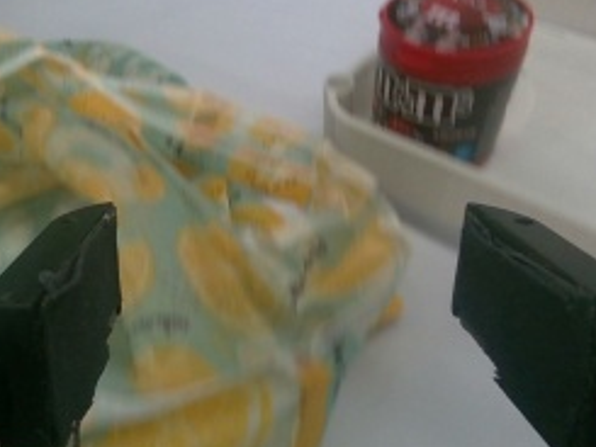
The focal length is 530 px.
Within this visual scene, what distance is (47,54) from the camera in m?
0.251

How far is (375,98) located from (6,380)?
0.227 metres

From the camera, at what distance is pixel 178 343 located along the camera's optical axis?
177mm

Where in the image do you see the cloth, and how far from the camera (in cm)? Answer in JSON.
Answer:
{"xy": [195, 275], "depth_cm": 18.7}

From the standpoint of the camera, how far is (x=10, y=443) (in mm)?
67

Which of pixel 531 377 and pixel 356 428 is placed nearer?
pixel 531 377

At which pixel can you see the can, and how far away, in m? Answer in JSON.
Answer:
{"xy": [456, 69], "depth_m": 0.228}

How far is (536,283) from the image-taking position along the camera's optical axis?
0.260 ft

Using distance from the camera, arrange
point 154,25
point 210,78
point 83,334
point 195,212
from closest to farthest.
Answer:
point 83,334 < point 195,212 < point 210,78 < point 154,25

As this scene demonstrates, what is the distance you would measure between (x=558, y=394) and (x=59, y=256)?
7.3 cm

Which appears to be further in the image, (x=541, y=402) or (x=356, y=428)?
(x=356, y=428)

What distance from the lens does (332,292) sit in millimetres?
201

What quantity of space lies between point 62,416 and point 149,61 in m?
0.259

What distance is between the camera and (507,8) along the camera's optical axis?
0.779 ft

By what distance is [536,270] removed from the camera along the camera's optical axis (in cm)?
8.0

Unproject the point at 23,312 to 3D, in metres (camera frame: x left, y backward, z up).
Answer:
(0.034, -0.062, -0.011)

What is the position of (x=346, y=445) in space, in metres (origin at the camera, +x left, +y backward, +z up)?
(-0.017, -0.196, -0.080)

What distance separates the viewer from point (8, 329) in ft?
0.204

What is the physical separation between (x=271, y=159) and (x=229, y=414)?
113 millimetres
